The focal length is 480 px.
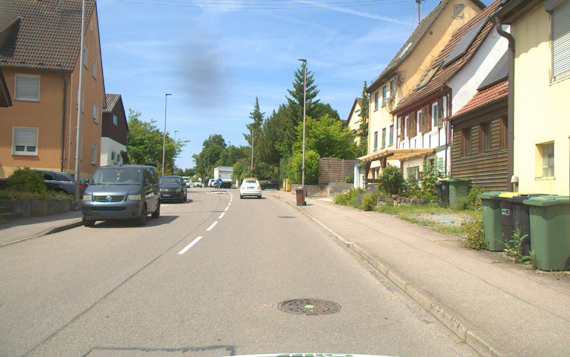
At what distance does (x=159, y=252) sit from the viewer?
1002 centimetres

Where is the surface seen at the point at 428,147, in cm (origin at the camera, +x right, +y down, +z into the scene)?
(616, -120, 2121)

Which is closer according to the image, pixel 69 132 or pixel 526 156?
pixel 526 156

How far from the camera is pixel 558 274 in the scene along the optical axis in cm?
691

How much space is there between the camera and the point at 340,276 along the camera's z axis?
7.60 meters

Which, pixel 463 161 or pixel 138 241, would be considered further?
pixel 463 161

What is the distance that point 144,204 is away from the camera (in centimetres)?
1594

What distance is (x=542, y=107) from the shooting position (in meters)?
8.65

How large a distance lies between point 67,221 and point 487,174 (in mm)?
13934

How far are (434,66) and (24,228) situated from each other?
2154 cm

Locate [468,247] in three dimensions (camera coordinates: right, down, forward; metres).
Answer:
(3.52, 1.34, 9.43)

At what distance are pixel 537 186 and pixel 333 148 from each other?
1325 inches

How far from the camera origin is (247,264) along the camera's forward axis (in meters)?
8.58

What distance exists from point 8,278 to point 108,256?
2.15 m

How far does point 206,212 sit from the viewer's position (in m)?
21.8

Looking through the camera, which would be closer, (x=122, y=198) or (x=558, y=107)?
(x=558, y=107)

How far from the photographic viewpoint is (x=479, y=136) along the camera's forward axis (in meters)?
16.9

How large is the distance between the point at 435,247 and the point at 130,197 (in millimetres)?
9732

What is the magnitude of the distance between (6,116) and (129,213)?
1569 centimetres

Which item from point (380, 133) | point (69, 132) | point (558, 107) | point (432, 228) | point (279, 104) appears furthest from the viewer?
point (279, 104)

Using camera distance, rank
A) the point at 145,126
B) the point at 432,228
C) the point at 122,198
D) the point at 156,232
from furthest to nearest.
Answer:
1. the point at 145,126
2. the point at 122,198
3. the point at 156,232
4. the point at 432,228

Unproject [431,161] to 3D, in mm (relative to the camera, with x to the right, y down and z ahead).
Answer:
(6542, -637, 22074)

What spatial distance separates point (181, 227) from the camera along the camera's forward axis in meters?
15.1
